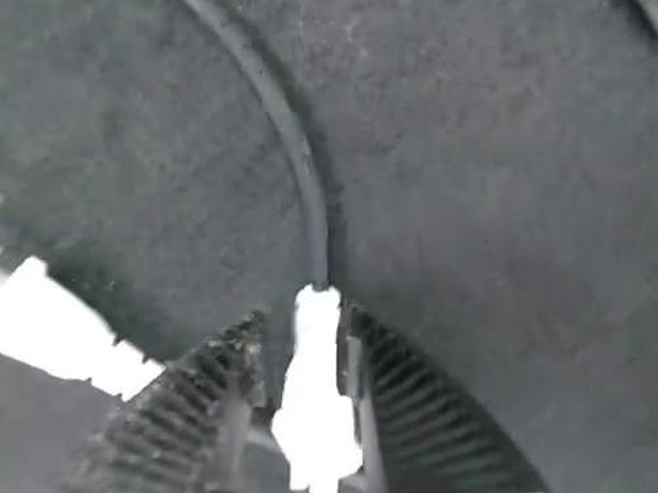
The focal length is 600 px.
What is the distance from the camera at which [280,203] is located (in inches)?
5.10

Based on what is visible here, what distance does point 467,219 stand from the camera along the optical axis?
0.133 meters

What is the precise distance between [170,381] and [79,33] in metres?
0.068

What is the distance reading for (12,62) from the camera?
0.378 ft

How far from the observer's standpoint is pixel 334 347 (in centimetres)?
12.7

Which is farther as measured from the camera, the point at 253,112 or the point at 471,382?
the point at 471,382

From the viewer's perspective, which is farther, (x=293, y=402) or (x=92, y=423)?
(x=92, y=423)

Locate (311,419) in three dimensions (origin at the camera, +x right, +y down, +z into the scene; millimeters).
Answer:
(-4, 36, 125)

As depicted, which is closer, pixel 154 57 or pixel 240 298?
pixel 154 57

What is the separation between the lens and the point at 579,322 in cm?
14.5

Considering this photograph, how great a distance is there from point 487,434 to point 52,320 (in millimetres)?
92

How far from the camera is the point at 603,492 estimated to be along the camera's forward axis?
0.166m

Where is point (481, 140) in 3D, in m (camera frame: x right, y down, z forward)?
(0.032, -0.022, 0.127)

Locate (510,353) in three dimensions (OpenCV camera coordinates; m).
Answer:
(0.044, 0.026, 0.147)

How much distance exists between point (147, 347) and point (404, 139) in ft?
0.251

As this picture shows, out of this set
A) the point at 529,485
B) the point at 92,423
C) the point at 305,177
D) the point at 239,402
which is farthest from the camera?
the point at 92,423

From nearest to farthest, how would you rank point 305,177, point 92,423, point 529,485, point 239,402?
point 529,485, point 239,402, point 305,177, point 92,423

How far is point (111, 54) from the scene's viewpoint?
0.116 meters

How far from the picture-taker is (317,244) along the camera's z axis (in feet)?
0.434

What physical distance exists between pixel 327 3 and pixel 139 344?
0.284ft

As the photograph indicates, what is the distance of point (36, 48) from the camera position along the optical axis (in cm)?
11.5

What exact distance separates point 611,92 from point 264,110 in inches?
2.80

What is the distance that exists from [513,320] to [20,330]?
11.1 centimetres
